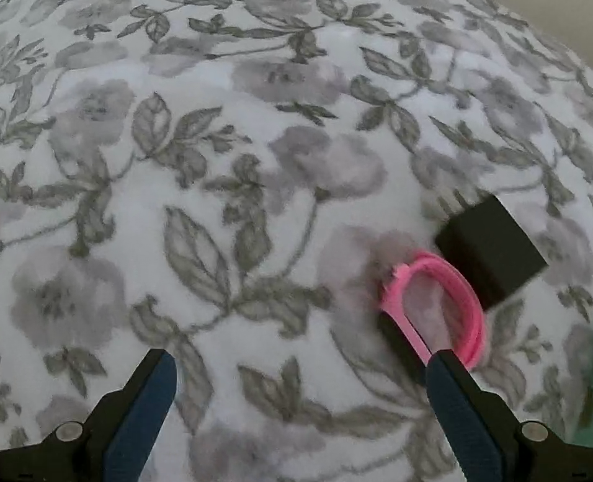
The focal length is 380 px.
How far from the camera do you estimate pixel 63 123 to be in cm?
21.6

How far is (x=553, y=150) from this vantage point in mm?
243

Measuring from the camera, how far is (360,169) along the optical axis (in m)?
0.22

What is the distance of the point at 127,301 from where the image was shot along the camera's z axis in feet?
0.58

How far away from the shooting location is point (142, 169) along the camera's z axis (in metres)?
0.20

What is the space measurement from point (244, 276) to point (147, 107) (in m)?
0.13

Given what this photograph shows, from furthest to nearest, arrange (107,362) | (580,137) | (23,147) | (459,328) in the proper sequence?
(580,137)
(23,147)
(459,328)
(107,362)

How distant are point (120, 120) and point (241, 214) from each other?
0.353 ft

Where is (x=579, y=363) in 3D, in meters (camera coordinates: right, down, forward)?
(0.176, 0.075, 0.181)

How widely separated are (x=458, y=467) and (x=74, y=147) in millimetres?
288

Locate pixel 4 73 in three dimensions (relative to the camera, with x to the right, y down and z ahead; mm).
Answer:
(-255, -149, 237)

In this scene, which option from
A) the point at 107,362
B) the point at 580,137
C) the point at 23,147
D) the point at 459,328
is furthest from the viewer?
the point at 580,137

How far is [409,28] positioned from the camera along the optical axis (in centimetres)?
28.5

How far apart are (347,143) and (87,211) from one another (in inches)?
6.21

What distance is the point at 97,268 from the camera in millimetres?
181

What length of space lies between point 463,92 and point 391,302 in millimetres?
184

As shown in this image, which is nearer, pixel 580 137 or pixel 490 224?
pixel 490 224

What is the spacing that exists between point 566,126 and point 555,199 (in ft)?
0.30

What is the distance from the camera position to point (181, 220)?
19.5 centimetres

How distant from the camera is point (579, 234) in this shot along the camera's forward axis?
8.49 inches

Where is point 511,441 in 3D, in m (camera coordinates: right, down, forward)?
(0.047, 0.044, 0.065)

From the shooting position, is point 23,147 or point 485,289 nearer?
point 485,289

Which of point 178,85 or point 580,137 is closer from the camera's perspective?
point 178,85
